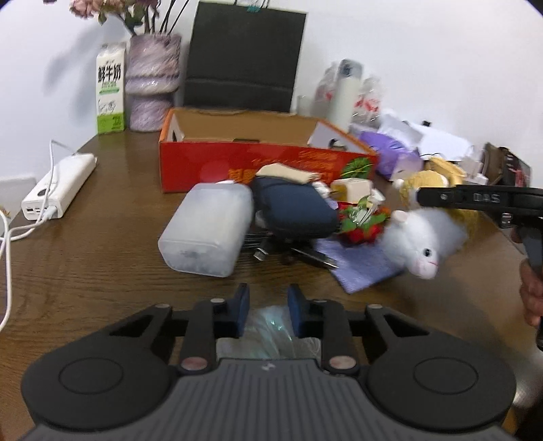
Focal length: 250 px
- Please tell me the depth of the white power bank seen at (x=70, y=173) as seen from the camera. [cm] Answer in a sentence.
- The depth of the white power bank seen at (x=70, y=173) is 26.9 cm.
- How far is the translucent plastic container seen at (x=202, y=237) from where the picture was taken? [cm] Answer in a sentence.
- Looking through the camera, the translucent plastic container seen at (x=202, y=237) is about 19.1 cm away.
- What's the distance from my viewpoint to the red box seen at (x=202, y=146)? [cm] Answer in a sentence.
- The z-distance from the camera to the red box seen at (x=202, y=146) is 28.8 cm.
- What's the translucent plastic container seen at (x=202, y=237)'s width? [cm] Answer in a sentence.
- The estimated width of the translucent plastic container seen at (x=202, y=237) is 6.4 cm.
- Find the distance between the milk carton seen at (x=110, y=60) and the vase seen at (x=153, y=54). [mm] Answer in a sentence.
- The segment joining the milk carton seen at (x=110, y=60) and the vase seen at (x=153, y=54) has a length of 118 mm.
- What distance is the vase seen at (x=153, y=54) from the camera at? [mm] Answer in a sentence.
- In camera coordinates, the vase seen at (x=153, y=54) has a depth of 408 mm.
